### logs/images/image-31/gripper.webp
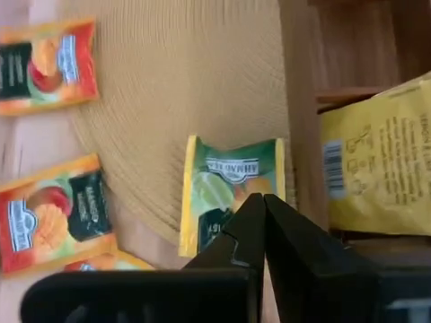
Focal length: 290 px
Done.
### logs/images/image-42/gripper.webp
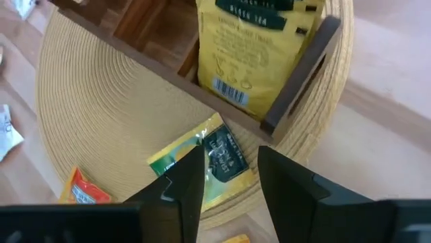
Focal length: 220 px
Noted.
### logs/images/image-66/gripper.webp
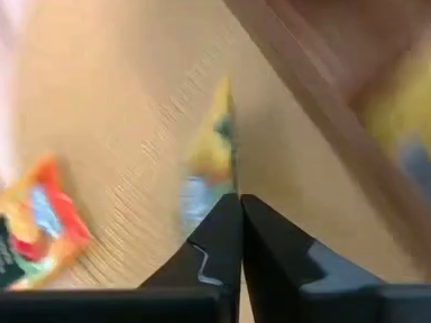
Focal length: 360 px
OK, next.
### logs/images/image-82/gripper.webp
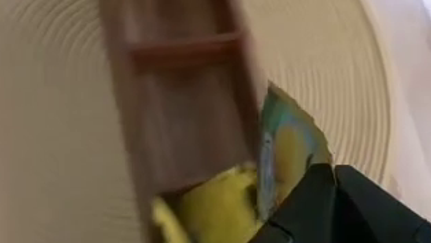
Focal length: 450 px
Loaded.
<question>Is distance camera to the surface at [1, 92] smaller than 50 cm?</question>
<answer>Yes.</answer>
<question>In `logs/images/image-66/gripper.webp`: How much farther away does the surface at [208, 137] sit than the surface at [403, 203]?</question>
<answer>The surface at [208, 137] is 4 cm farther back.</answer>
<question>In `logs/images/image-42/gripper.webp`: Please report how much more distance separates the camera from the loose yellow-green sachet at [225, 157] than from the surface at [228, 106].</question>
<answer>Looks like 4 cm.</answer>
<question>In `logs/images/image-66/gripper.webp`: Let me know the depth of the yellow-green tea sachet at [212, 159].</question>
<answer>Roughly 18 cm.</answer>
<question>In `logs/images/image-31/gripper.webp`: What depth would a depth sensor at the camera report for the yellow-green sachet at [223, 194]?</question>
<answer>That's 17 cm.</answer>
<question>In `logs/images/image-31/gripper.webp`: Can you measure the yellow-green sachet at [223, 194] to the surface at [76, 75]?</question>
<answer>Somewhere around 13 cm.</answer>
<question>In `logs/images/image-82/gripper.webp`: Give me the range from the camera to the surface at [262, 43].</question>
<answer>Somewhere near 32 cm.</answer>
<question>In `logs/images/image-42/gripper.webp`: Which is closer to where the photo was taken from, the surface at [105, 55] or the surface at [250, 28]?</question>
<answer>The surface at [250, 28] is in front.</answer>
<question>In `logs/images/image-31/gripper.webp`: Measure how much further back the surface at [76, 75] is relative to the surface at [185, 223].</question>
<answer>Around 3 cm, I think.</answer>
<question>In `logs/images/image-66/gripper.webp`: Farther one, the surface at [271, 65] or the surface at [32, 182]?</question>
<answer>The surface at [32, 182] is more distant.</answer>
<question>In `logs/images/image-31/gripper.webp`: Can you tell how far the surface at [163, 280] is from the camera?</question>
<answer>The surface at [163, 280] sits about 4 cm away.</answer>
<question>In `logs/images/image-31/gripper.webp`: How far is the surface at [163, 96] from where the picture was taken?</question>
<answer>Close to 20 cm.</answer>
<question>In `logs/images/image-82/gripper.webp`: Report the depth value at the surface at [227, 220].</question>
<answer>I'd say 23 cm.</answer>
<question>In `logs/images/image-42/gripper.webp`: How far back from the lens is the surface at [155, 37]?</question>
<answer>Roughly 22 cm.</answer>
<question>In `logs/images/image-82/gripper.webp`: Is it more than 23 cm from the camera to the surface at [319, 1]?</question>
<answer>Yes.</answer>
